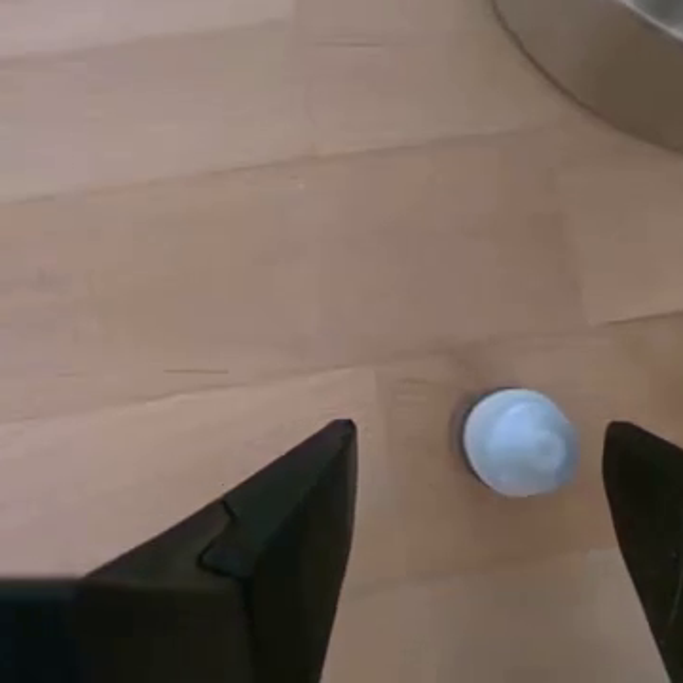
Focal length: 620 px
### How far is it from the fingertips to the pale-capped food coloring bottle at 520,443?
0.8 cm

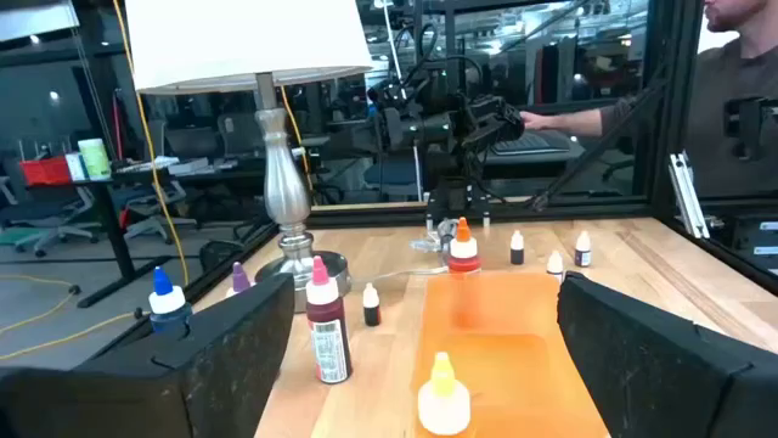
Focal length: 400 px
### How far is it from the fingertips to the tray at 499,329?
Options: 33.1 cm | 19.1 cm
33.1 cm

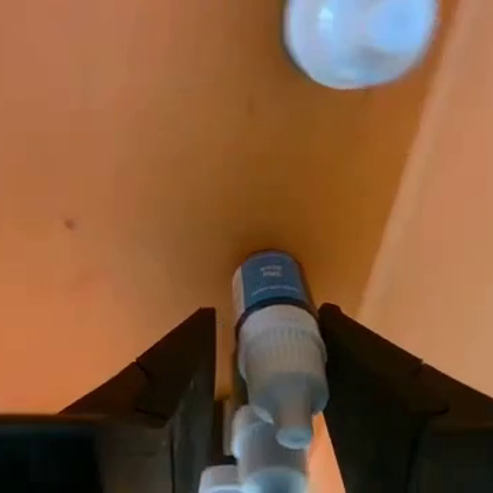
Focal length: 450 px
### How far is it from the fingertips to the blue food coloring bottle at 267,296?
1.8 cm

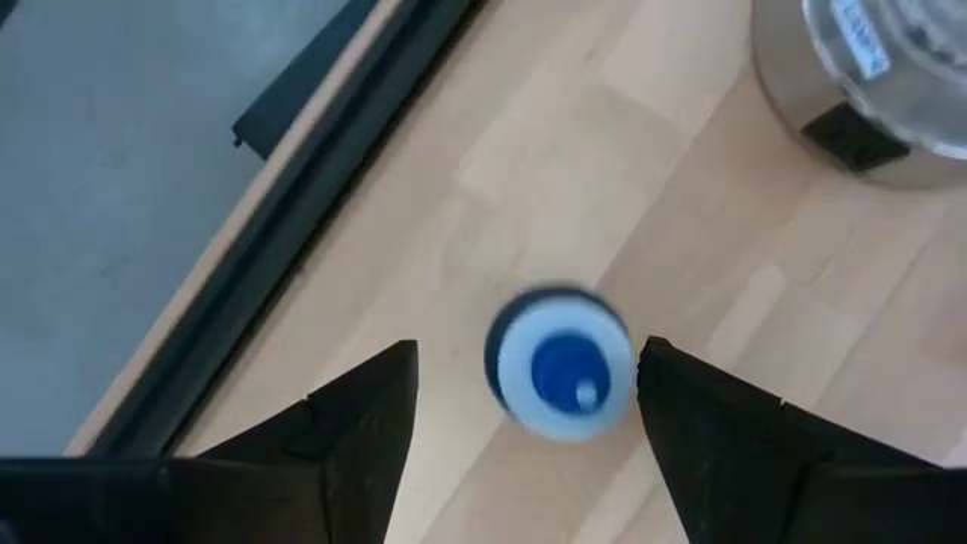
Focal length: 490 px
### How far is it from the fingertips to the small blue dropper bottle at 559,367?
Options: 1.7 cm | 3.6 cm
1.7 cm

